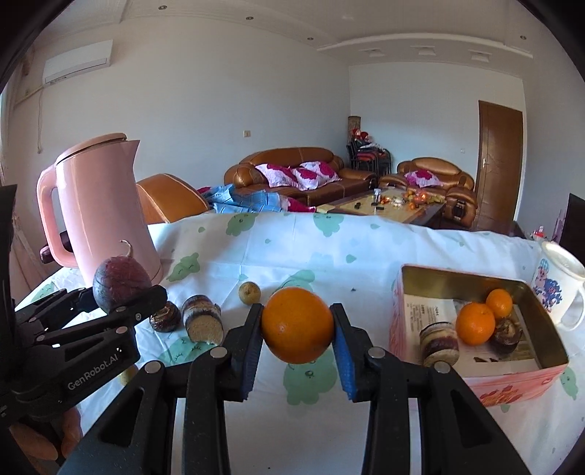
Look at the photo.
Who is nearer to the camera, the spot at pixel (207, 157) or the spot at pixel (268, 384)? The spot at pixel (268, 384)
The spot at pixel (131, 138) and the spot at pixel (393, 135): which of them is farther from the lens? The spot at pixel (393, 135)
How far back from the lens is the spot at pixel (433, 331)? 0.5 feet
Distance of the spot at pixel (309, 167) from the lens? 9.4 feet
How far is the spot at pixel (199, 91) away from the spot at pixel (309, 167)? 5.7 feet
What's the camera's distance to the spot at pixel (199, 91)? 6.3 feet
